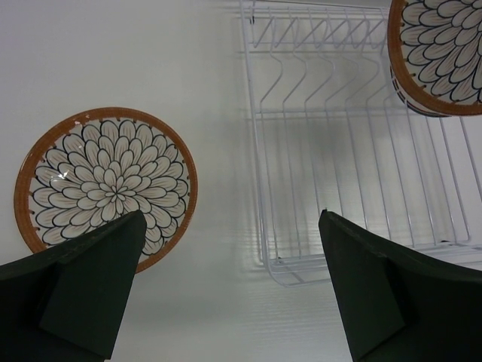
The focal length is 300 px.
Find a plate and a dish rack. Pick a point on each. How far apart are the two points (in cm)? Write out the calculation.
Plate: at (106, 164), depth ~ 37.1 cm
Dish rack: at (342, 147), depth ~ 41.8 cm
Difference across the image ~ 31.5 cm
Depth difference = 41.8 - 37.1 = 4.7 cm
Total distance = sqrt(difference across the image**2 + depth difference**2) = sqrt(31.5**2 + 4.7**2) = 31.8 cm
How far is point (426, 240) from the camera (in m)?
0.397
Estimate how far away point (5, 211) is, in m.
0.348
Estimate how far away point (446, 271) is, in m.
0.070
